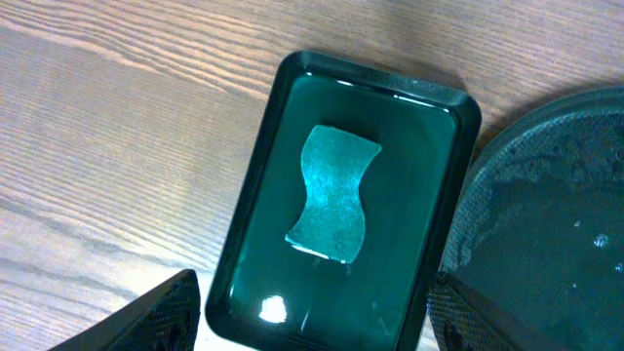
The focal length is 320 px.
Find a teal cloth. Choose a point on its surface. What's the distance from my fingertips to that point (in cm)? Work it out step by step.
Where the fingertips would meet: pixel (311, 288), depth ~ 9.5 cm
Teal cloth: pixel (326, 234), depth ~ 28.9 cm
Ahead = object depth - fingertip depth = 28.9 - 9.5 = 19.4 cm
Right of the fingertips ~ 1.1 cm
Down from the fingertips ~ 2.0 cm
Straight-line distance = sqrt(ahead**2 + right**2 + down**2) = sqrt(19.4**2 + 1.1**2 + 2.0**2) = 19.5 cm
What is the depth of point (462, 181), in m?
0.296
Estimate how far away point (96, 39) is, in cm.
34.8
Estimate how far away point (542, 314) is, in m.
0.294
